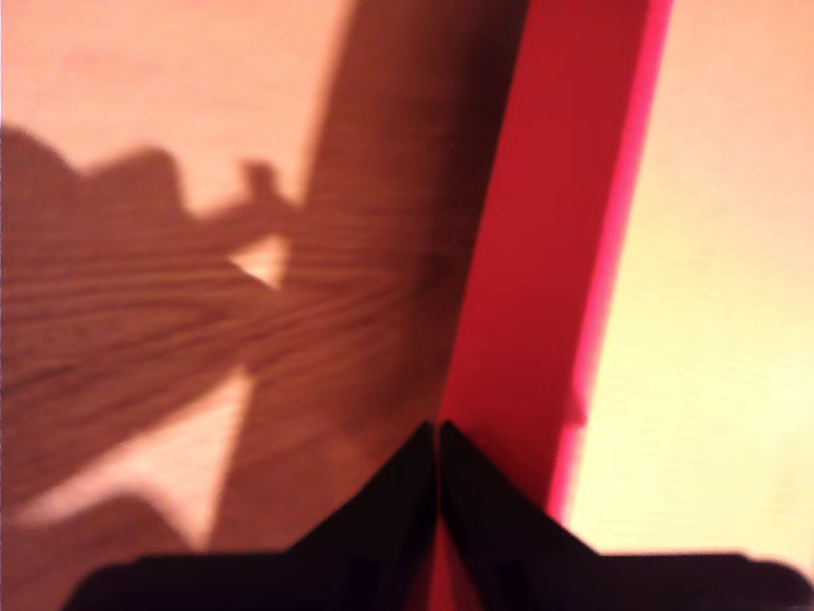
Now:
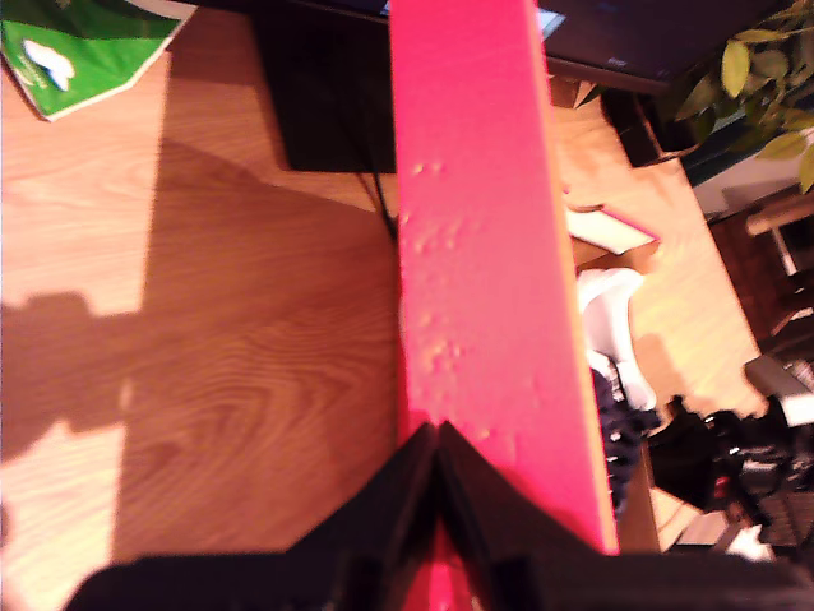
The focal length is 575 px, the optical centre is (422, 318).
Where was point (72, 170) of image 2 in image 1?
out of view
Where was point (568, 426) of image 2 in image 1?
moved
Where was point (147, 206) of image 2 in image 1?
out of view
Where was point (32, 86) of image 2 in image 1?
out of view
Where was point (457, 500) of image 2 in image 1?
on the gripper
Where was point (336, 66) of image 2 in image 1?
out of view
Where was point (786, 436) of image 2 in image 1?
out of view
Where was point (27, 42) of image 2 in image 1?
out of view
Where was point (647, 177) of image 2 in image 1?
out of view
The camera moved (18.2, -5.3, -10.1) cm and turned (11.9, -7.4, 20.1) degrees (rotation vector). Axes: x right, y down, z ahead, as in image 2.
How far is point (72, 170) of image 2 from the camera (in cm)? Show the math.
In image 1: out of view, so can't triangulate
Depth by eye ~ 33.2 cm
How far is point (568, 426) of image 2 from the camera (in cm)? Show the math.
In image 1: it moved, so can't triangulate
Depth by eye ~ 11.8 cm
